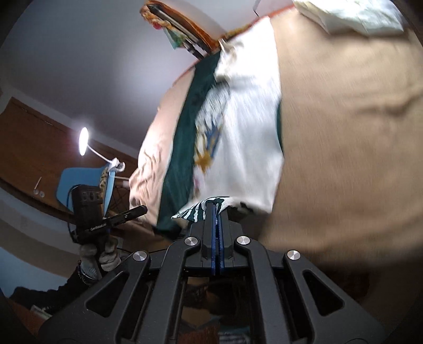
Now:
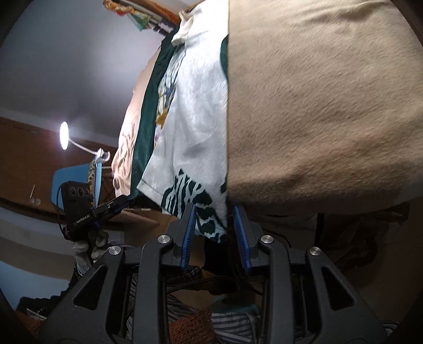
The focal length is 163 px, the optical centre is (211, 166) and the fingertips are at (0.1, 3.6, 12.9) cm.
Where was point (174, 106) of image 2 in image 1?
[220, 157]
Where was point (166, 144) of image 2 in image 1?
[210, 192]
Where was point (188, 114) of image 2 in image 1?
[238, 173]
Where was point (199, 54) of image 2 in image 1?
[248, 106]
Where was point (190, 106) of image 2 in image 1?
[240, 165]
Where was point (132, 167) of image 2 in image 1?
[161, 197]
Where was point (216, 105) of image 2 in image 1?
[269, 176]
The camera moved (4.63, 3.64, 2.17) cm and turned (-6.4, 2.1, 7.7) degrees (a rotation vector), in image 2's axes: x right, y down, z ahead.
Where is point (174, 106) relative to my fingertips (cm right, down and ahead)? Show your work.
Match in image 1: (220, 157)
Lens distortion: small
With the camera's turn undone = (220, 157) rotated by (6.4, -2.1, -7.7) degrees = (212, 138)
Parallax in x = 212 - 174 = 38 px
Pixels from centre = 212 - 211 = 1 px
Depth = (focal length * move right - pixels from centre * move ahead) / parallax = (163 * 4.63 - 1 * 2.17) / 38 = (754.69 - 2.17) / 38 = 752.52 / 38 = 19.8 cm
Right of the camera ~ -4.8 cm
Down from the camera ~ -7.8 cm
From the fingertips = (right, down, depth) - fingertips = (-4.8, -7.8, 19.8) - (0.1, 3.6, 12.9) = (-4.9, -11.4, 6.9) cm
Would closing now pinch that exact spot? no
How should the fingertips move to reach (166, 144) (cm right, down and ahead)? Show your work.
Match in image 1: (210, 192)
Lens distortion: small
With the camera's turn undone = (210, 192) rotated by (6.4, -2.1, -7.7) degrees = (206, 174)
Parallax in x = 206 - 166 = 40 px
Pixels from centre = 206 - 211 = -5 px
Depth = (focal length * move right - pixels from centre * move ahead) / parallax = (163 * 4.63 - (-5) * 2.17) / 40 = (754.69 - (-10.85)) / 40 = 765.54 / 40 = 19.1 cm
Right of the camera ~ -5.5 cm
Down from the camera ~ -2.8 cm
From the fingertips = (right, down, depth) - fingertips = (-5.5, -2.8, 19.1) - (0.1, 3.6, 12.9) = (-5.6, -6.4, 6.2) cm
Would closing now pinch that exact spot? no
